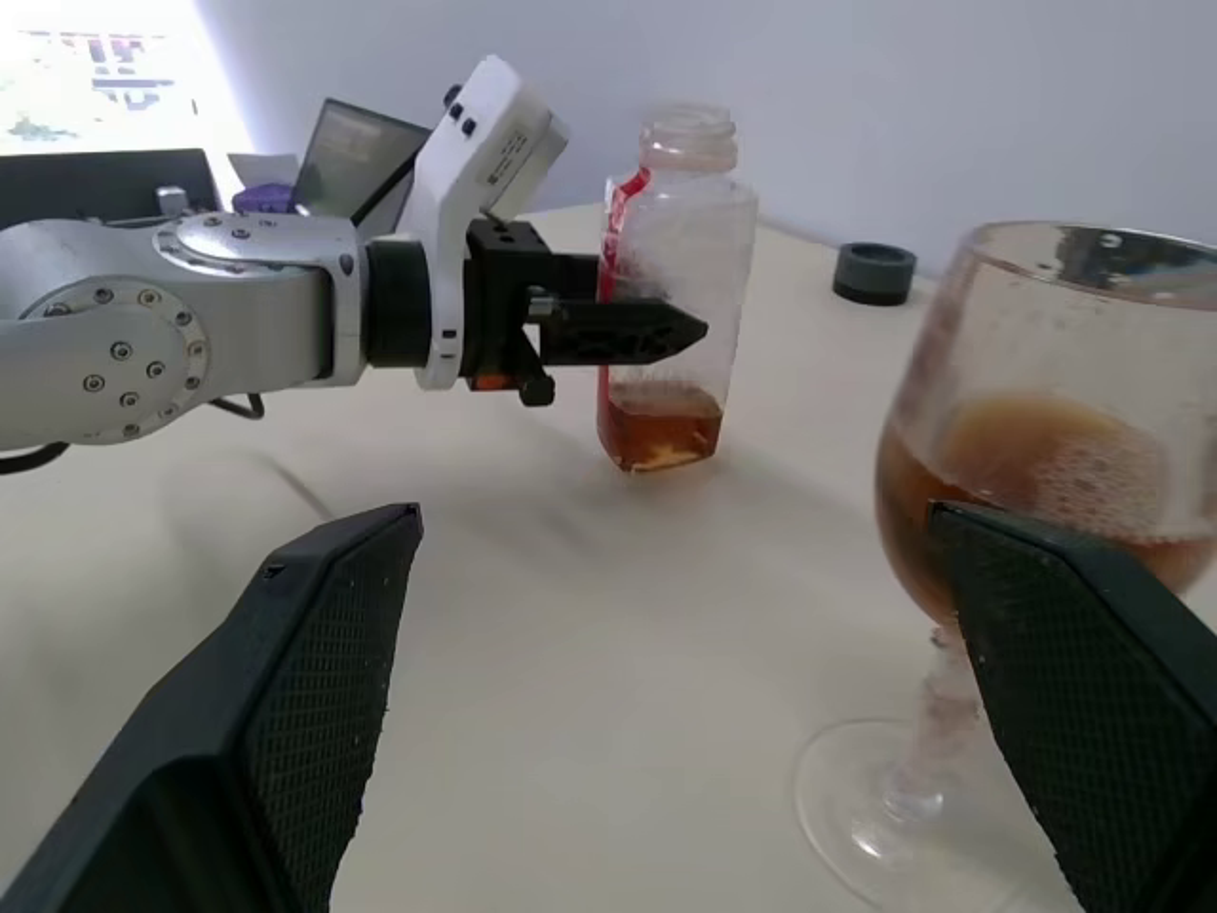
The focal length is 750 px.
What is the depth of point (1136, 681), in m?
0.065
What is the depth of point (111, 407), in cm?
23.8
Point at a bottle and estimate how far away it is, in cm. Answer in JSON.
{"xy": [681, 217], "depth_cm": 30.2}
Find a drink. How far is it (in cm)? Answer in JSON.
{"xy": [656, 423], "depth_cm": 36.6}
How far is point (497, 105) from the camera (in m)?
0.263
